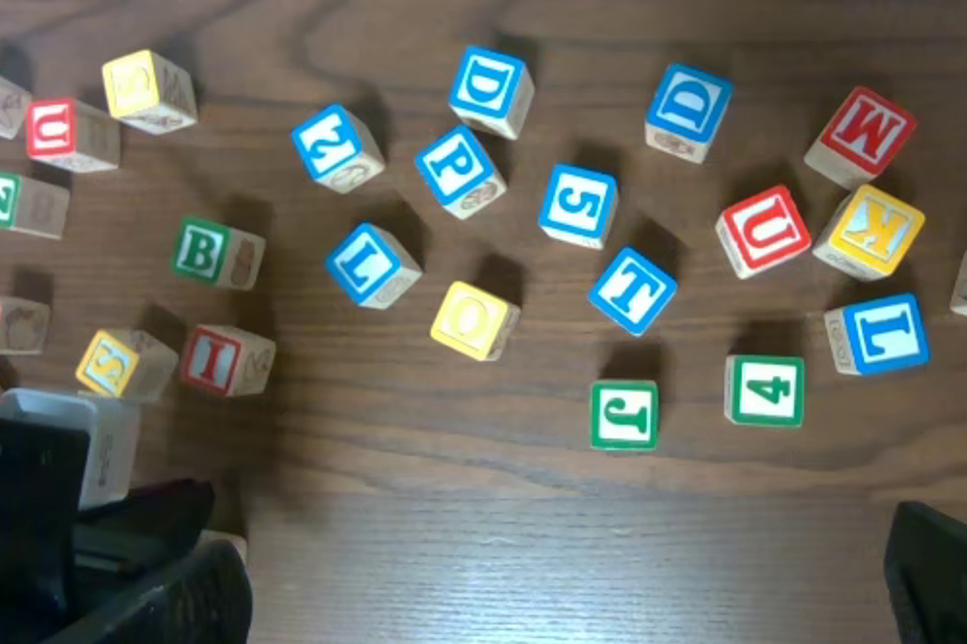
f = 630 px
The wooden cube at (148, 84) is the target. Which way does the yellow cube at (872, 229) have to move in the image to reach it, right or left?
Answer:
left
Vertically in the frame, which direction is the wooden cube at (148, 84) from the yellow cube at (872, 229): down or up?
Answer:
up
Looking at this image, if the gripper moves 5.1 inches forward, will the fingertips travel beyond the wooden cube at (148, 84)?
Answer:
nope
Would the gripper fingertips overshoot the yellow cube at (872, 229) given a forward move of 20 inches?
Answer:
yep
